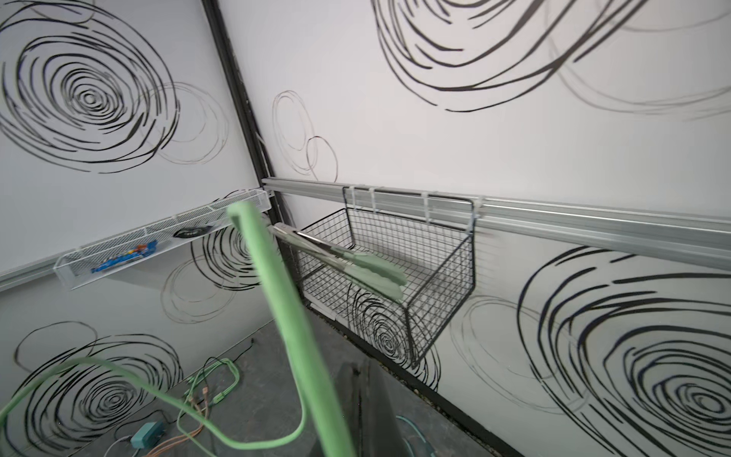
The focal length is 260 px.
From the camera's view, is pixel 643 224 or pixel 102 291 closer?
pixel 643 224

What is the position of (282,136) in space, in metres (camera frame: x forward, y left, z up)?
(0.695, 0.202, 0.228)

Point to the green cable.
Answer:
(277, 301)

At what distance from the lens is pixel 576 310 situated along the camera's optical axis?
318 millimetres

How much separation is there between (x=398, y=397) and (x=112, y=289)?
2.399 ft

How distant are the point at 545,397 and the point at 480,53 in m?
0.464

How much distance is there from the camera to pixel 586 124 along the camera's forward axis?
24.4 centimetres

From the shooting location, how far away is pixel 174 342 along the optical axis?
74.2 centimetres

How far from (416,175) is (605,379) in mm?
348

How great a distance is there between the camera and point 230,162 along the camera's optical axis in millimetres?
763

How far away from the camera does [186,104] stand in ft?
2.198

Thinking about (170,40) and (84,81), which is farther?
(170,40)

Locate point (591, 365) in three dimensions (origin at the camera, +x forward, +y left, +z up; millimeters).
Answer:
(328, -302, -167)

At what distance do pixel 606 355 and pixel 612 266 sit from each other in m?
0.117

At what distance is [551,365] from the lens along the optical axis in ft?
1.207

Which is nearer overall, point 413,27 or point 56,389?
point 413,27

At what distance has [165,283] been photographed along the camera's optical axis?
27.76 inches

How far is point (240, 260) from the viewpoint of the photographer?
0.833 metres
